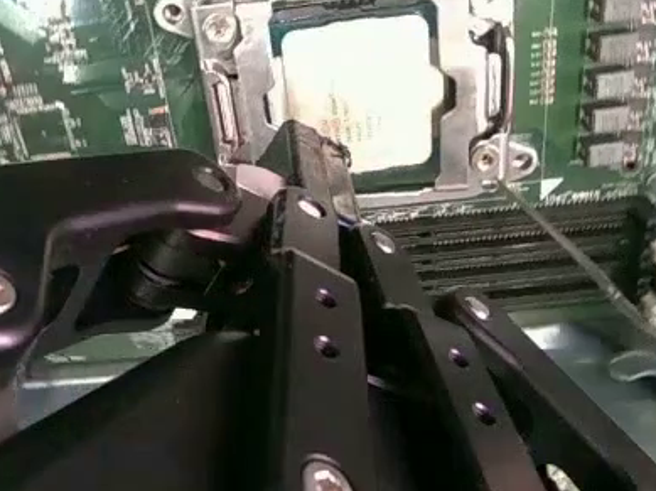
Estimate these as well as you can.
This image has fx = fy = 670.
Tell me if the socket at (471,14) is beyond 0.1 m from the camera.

yes

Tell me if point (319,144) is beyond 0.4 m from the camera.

no

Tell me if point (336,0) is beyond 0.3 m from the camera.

no

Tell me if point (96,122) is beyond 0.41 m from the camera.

no

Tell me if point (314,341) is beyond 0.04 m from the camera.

yes

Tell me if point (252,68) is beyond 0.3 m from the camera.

no

